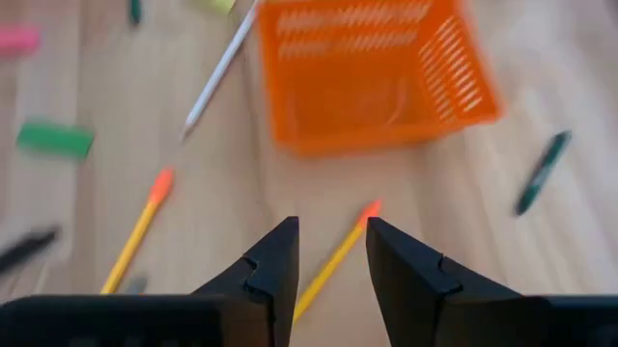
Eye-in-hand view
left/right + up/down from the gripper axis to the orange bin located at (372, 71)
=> The in-plane displacement from the gripper axis to the orange bin located at (372, 71) amounts to 4.5 cm right and 4.5 cm up.
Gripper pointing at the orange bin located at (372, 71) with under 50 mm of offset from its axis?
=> no
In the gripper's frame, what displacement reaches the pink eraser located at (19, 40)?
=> Move the gripper 24.8 cm left, 7.0 cm up and 18.4 cm forward.
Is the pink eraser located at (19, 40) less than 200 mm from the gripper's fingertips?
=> no
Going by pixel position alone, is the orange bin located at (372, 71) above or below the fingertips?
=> In the camera image, the orange bin located at (372, 71) is above the fingertips.
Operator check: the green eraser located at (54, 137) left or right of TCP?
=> Left, that's it.
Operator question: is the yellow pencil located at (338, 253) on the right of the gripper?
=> yes
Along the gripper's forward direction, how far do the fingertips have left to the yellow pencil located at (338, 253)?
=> Around 9.4 cm forward.
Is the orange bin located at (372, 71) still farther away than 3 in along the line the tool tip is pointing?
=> yes
